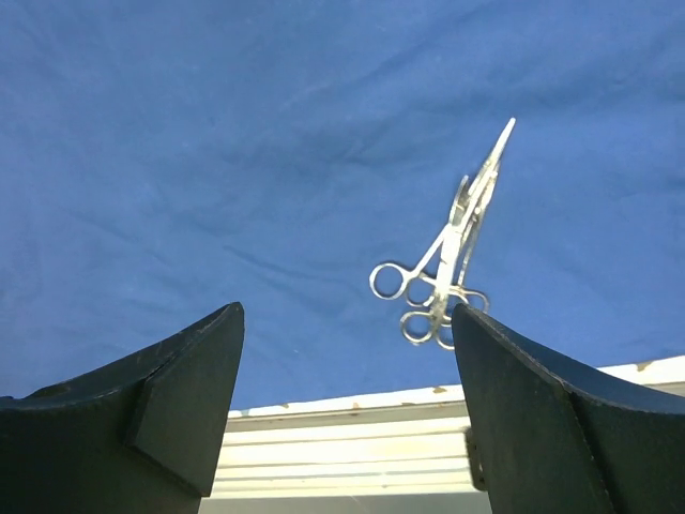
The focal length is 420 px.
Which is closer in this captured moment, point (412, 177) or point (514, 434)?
point (514, 434)

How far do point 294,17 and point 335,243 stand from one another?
0.155 metres

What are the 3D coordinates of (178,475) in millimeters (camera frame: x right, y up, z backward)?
(-39, -48, -93)

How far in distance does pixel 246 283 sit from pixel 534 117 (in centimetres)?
24.6

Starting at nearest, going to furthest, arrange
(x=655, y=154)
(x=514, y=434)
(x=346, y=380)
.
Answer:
(x=514, y=434)
(x=655, y=154)
(x=346, y=380)

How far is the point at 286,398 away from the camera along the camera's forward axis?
0.391m

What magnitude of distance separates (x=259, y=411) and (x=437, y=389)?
0.173m

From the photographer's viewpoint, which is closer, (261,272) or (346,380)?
(261,272)

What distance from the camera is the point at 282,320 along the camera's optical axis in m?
0.359

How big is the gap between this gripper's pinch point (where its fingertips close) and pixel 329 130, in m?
0.178

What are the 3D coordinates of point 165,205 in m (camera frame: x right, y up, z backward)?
(-0.147, 0.046, -0.332)

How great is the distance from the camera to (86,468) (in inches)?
2.44

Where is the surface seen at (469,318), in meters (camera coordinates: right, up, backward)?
(0.036, -0.017, -0.130)

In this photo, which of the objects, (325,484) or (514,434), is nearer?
(514,434)

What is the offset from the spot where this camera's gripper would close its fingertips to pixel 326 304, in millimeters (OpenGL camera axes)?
(-18, -16, -196)

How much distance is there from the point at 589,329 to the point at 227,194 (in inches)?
11.47

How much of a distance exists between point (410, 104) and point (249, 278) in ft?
0.605

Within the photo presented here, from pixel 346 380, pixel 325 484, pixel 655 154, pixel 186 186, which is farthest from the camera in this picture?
pixel 325 484

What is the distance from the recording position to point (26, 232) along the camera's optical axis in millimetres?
368

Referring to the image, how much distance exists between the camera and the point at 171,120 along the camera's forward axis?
0.998ft

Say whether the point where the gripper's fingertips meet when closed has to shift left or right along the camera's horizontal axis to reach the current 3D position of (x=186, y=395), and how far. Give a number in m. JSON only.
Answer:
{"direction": "left", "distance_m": 0.037}

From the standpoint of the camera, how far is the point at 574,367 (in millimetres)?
89

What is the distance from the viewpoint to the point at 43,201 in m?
0.351

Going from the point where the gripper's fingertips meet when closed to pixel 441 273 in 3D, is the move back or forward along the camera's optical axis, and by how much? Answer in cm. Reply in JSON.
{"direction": "forward", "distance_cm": 16.5}

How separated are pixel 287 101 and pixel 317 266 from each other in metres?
0.123

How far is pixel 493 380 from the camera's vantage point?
0.106 metres

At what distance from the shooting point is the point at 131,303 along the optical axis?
0.378 m
